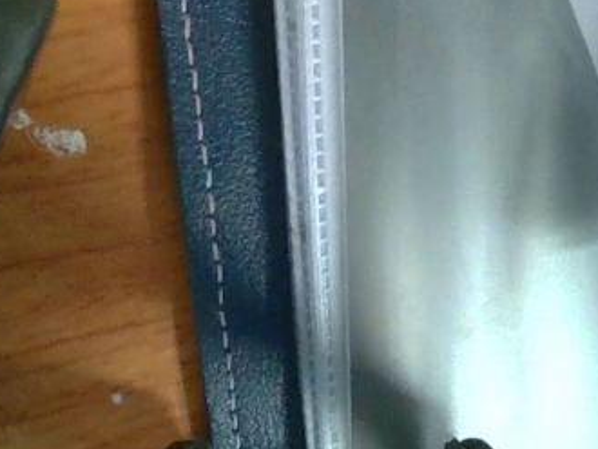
<question>What distance is the surface at [443, 373] from the camera at, in centimeters?</question>
<answer>9.4</answer>
<question>Are the camera and the surface at [281, 6] separated by more than 3 centimetres? Write 1 for yes and 0 for no.</question>
<answer>1</answer>
<question>Please tell me the depth of the surface at [472, 181] as seen from the camera. (Unit: centimeters)</question>
<answer>8.9</answer>
<question>In this picture, how far from the camera is the surface at [67, 279], in centimeters?</question>
<answer>8.7</answer>
